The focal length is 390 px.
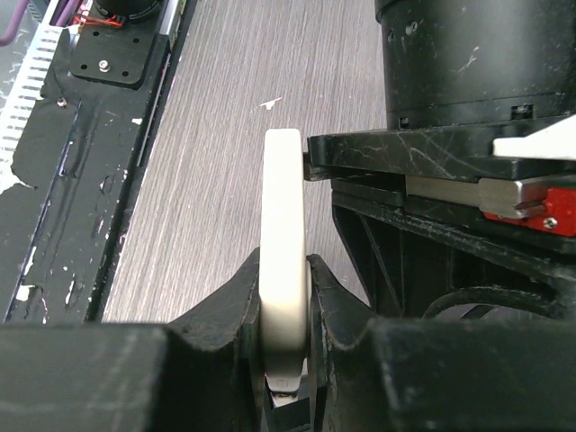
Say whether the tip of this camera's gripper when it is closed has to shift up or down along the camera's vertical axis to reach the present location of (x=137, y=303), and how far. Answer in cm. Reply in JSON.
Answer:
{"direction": "down", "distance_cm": 5.6}

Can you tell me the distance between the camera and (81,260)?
13.10 inches

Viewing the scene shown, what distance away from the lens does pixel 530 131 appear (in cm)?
7.1

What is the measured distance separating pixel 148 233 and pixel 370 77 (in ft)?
0.890

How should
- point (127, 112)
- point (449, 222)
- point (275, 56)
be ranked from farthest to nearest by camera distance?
point (275, 56)
point (127, 112)
point (449, 222)

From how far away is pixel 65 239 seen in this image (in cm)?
33.6

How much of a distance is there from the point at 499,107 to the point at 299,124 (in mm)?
308

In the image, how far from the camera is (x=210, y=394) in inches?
2.00

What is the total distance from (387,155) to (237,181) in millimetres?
274

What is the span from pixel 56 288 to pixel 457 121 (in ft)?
1.114

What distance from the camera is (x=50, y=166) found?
353 mm

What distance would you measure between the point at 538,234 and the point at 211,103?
1.175 ft

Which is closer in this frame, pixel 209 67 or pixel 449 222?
pixel 449 222

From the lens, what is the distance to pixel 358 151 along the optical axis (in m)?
0.114

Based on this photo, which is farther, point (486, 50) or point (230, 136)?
point (230, 136)

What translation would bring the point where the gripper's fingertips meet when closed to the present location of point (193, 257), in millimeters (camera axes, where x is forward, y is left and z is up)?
(191, 82, -19)

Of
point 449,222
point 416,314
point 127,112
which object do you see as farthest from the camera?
point 127,112

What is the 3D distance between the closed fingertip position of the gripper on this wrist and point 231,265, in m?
0.199

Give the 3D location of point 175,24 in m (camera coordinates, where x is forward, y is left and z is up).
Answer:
(0.409, 0.119, 0.201)

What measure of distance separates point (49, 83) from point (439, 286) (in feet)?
1.333

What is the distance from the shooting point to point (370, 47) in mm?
419

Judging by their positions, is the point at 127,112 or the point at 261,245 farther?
the point at 127,112

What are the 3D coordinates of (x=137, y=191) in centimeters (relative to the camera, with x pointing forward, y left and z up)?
(35.8, 13.8, 2.3)

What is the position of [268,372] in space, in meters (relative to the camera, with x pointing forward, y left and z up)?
(0.101, 0.005, -0.041)

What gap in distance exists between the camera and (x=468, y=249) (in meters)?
0.086

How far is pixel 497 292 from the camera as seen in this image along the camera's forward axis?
0.083 m

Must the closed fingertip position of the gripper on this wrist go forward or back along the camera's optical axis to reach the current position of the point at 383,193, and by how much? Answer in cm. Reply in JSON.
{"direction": "back", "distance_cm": 3.4}
